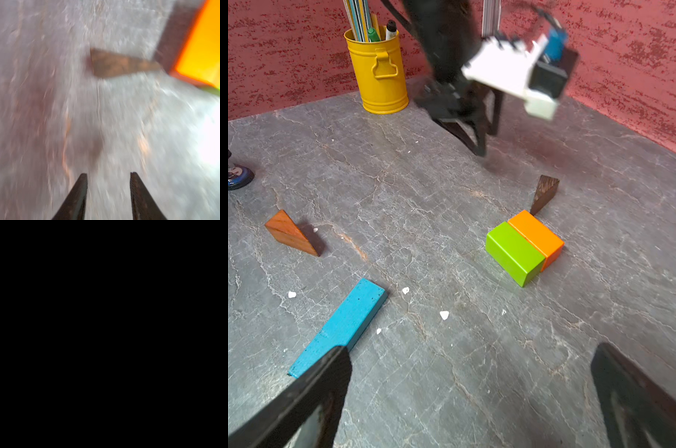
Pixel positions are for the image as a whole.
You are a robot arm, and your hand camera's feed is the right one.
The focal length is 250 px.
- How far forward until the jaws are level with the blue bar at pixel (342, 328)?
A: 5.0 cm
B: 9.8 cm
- B
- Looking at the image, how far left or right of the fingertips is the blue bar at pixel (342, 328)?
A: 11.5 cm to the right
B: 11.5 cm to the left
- B
